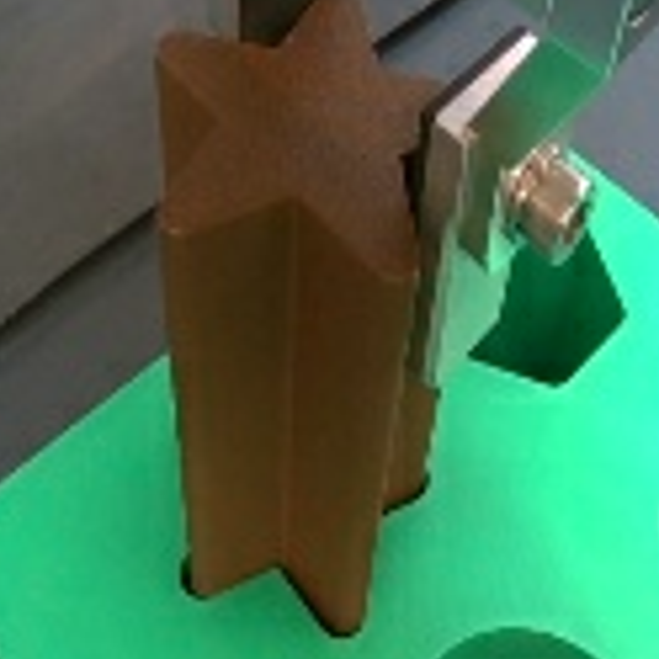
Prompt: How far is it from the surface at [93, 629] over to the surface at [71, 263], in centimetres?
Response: About 14 centimetres.

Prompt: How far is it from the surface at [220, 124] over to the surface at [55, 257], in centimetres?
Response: About 17 centimetres.

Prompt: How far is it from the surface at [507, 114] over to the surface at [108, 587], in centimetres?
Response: About 10 centimetres.

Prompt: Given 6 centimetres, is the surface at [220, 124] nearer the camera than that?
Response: No.

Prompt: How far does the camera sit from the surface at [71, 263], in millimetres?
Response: Estimated at 278 millimetres.

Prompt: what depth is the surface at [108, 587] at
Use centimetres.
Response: The camera is 16 centimetres from the surface at [108, 587].

